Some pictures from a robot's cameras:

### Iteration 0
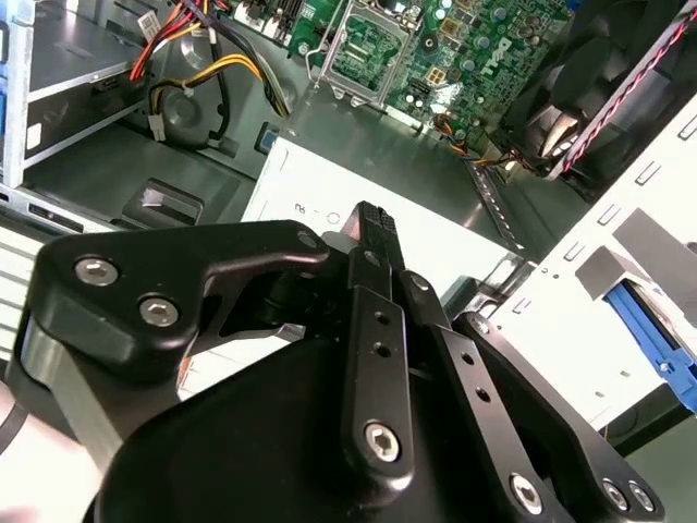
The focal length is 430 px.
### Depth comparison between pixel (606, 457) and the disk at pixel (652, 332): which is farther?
The disk at pixel (652, 332)


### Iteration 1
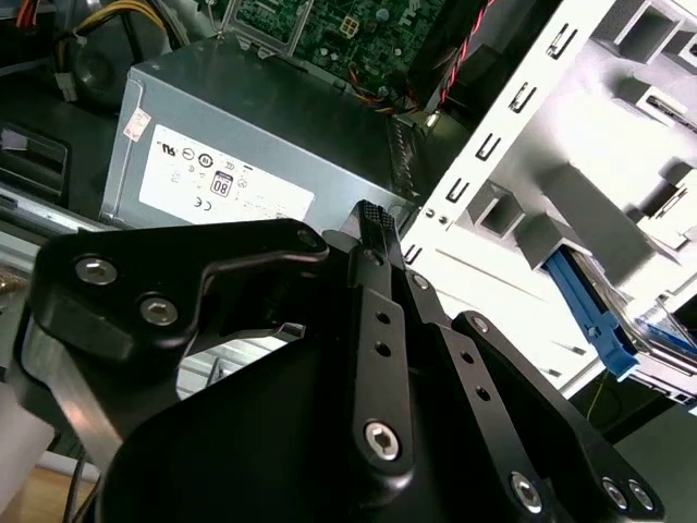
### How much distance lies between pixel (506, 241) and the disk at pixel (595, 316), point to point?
120 millimetres

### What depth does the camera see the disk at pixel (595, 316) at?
293 millimetres

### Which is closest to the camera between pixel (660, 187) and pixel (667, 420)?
Pixel (660, 187)


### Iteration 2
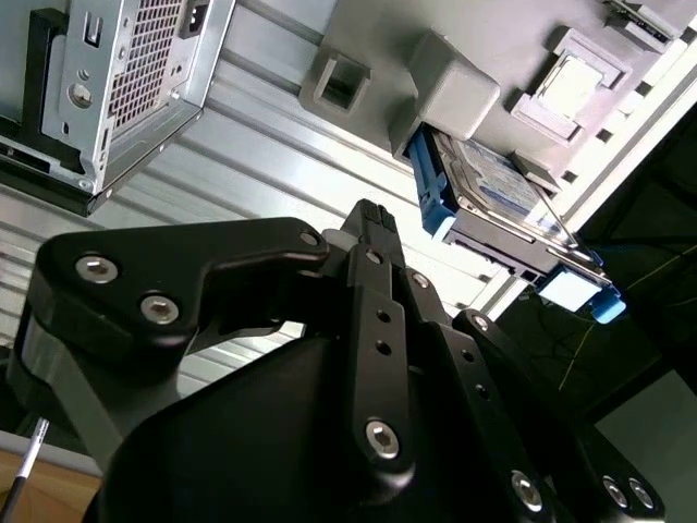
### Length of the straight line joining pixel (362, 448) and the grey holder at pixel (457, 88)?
169 millimetres


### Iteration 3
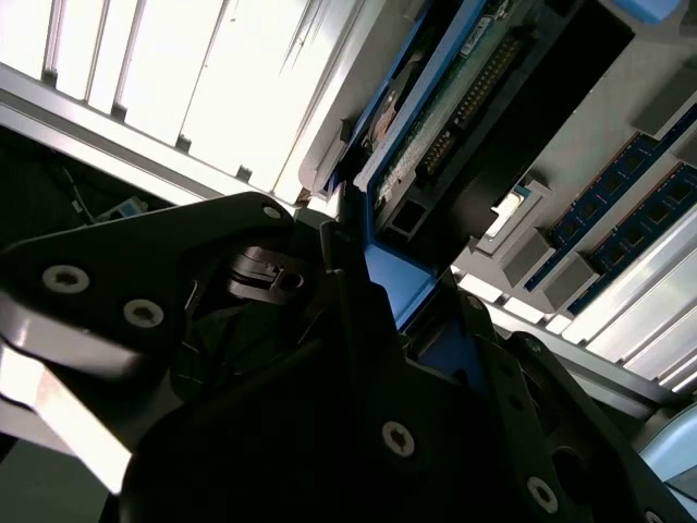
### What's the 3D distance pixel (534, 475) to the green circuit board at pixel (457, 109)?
85 millimetres

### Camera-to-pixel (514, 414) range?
82 millimetres

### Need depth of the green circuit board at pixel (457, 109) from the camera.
111 millimetres


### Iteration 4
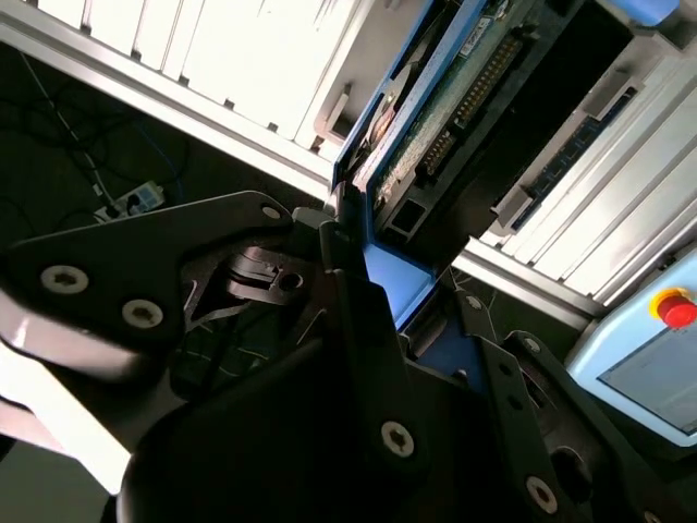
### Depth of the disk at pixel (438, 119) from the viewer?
127 millimetres

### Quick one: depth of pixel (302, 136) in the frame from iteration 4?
370 millimetres

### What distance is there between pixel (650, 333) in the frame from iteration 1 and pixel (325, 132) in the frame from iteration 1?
255 millimetres

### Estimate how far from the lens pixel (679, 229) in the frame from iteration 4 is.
404 millimetres

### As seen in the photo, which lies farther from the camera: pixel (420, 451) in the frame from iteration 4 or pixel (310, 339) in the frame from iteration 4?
Pixel (310, 339) in the frame from iteration 4

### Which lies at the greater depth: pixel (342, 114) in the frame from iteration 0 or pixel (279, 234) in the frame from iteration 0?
Pixel (342, 114) in the frame from iteration 0

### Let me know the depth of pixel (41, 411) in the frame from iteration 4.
67 millimetres

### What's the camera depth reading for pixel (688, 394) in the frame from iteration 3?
353 millimetres

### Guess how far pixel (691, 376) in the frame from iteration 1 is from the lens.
270 millimetres

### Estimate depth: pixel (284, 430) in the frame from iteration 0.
67 millimetres

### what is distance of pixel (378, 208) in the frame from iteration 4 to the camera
145 millimetres

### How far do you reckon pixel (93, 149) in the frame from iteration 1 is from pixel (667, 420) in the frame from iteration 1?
2102 millimetres

